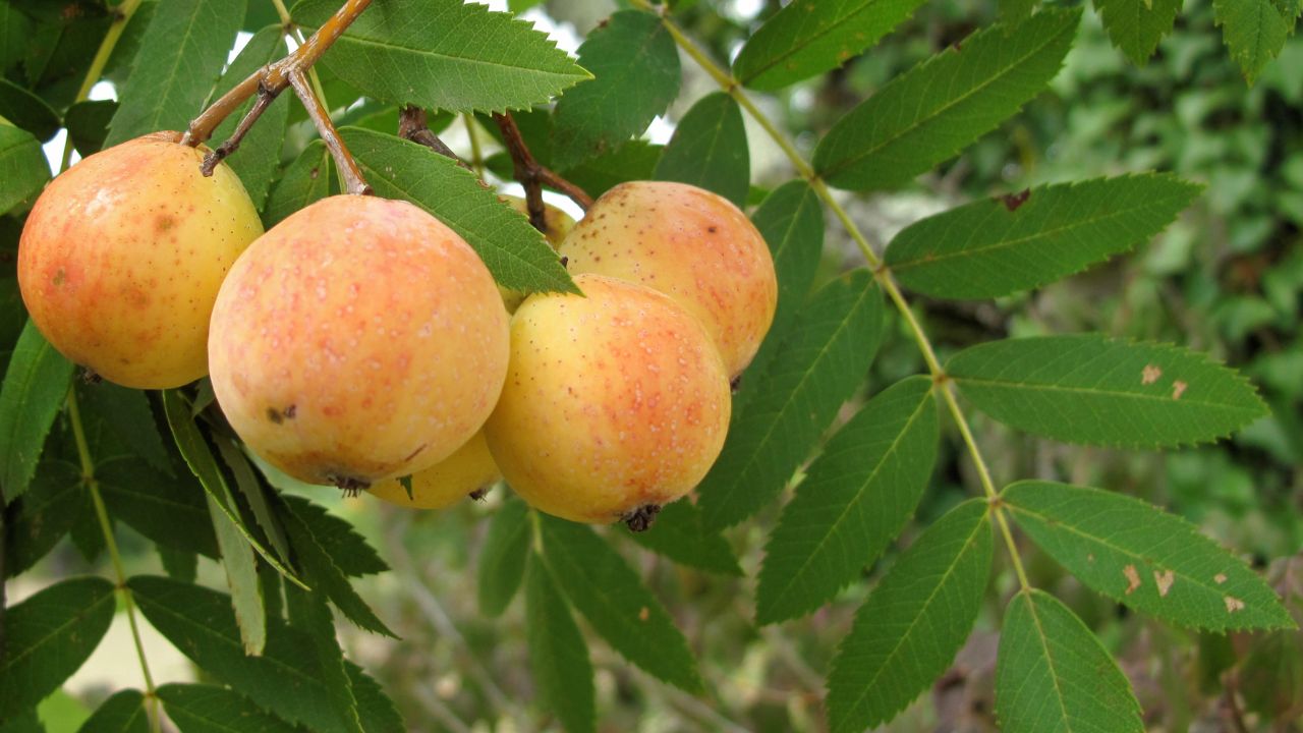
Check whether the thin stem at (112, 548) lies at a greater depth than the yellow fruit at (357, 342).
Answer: Yes
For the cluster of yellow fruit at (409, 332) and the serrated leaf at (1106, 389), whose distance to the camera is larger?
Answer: The serrated leaf
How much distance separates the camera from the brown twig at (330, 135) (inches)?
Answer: About 6.3 inches
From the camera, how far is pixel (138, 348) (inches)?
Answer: About 6.1 inches
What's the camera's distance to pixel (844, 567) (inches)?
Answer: About 7.8 inches
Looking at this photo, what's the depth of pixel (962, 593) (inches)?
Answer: About 7.7 inches
